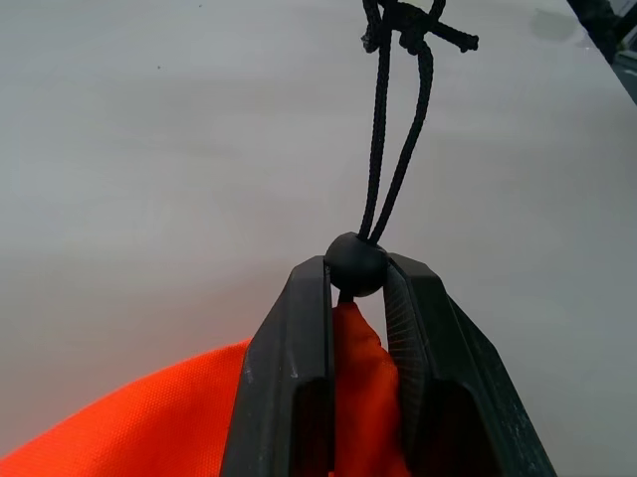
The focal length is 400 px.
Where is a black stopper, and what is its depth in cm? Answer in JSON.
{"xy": [356, 262], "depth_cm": 9.2}
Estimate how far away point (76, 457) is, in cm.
7.8
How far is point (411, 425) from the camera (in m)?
0.066
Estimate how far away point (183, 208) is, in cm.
14.9
